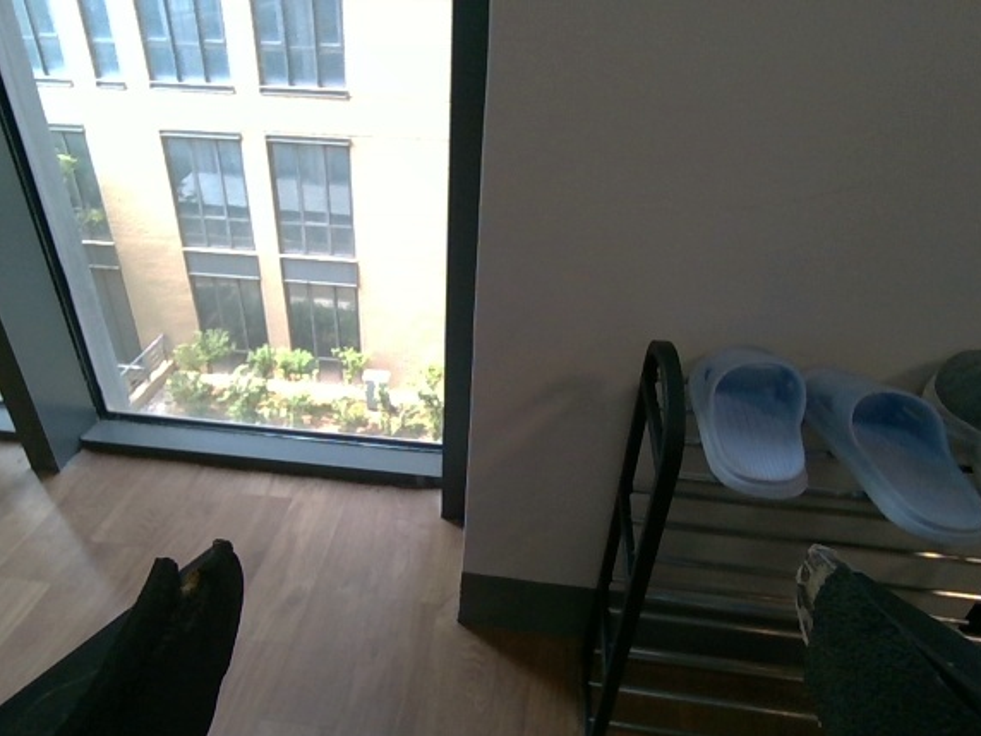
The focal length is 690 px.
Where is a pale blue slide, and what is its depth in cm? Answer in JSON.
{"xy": [748, 395], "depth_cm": 61.6}
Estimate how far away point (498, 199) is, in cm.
60.5
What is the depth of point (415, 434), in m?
1.288
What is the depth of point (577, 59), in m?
0.538
